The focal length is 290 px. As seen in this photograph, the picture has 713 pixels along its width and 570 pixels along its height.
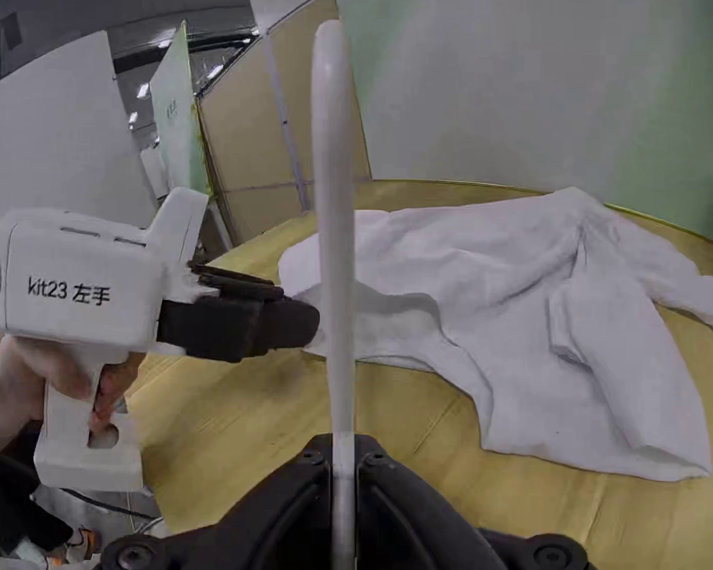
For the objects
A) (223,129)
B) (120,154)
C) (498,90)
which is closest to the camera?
(498,90)

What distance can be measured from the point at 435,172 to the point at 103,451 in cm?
81.3

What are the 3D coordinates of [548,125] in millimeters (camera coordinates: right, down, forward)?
(395, -339, 460)

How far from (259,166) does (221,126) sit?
46.2cm

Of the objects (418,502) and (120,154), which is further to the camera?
(120,154)

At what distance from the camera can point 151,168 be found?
2410 millimetres

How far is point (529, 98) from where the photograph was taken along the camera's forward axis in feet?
1.502

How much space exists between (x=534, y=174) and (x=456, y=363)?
0.548 meters

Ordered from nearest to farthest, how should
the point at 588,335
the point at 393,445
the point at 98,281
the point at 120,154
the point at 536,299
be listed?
the point at 98,281
the point at 393,445
the point at 588,335
the point at 536,299
the point at 120,154

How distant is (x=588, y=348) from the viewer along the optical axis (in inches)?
7.08

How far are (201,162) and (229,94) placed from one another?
686 millimetres

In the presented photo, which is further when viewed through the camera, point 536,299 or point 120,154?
point 120,154

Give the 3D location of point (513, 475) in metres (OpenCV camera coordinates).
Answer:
(0.093, 0.107, 0.126)

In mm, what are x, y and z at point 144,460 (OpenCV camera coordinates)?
(-181, 144, 170)

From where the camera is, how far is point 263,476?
0.156 meters

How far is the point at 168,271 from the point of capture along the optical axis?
0.414ft

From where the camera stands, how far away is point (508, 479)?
0.125m

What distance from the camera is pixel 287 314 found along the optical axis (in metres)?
0.200

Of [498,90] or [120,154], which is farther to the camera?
[120,154]

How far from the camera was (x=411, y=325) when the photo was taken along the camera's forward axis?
0.252m

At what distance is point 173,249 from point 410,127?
731mm

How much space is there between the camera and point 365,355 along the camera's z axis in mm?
238

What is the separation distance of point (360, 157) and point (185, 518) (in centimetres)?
92.9
